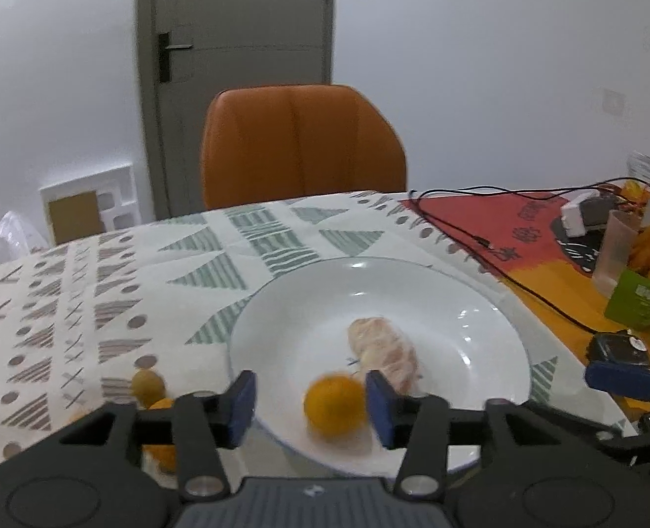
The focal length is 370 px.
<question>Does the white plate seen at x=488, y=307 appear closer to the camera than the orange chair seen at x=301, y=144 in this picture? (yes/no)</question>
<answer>Yes.</answer>
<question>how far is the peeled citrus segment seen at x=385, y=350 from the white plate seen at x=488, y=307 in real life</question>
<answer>About 9.7 centimeters.</answer>
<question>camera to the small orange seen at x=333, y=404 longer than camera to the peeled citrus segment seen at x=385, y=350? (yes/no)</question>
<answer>No.</answer>
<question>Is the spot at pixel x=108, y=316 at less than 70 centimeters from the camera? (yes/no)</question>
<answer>Yes.</answer>
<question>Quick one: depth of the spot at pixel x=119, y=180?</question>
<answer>About 143.2 centimeters.</answer>
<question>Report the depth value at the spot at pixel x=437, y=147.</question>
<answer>About 115.4 centimeters.</answer>
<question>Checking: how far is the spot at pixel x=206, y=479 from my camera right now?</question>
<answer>About 5.8 centimeters.</answer>
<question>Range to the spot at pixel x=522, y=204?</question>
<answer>About 62.2 centimeters.</answer>
